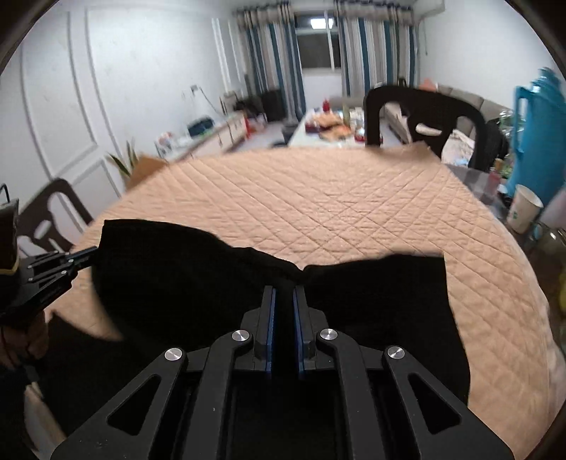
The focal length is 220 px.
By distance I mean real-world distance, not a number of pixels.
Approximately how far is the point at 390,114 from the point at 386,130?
0.294 metres

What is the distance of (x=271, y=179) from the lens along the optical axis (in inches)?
16.70

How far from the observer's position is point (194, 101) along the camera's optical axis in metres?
2.148

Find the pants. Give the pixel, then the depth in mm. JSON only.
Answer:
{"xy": [177, 276], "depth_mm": 170}

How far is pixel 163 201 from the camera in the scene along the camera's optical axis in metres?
0.432

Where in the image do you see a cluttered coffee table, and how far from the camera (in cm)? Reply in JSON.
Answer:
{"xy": [329, 127], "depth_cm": 144.2}

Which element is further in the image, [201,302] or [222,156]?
[222,156]

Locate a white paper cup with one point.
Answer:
(524,209)

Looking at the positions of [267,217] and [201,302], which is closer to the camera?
[201,302]

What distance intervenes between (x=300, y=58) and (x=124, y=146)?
11.194 feet

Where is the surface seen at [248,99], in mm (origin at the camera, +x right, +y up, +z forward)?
(-542, 2262, 3061)

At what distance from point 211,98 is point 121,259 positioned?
313.3cm

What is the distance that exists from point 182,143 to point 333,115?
4.716 ft

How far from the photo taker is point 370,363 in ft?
0.202

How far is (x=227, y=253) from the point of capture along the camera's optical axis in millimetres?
179

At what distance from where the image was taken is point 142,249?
0.187m

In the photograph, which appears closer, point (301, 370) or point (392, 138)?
point (301, 370)

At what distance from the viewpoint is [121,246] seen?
19.2 centimetres

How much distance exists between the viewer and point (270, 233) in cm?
30.8

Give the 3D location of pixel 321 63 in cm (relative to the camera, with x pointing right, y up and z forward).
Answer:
(73.8, 315.4, 298.5)
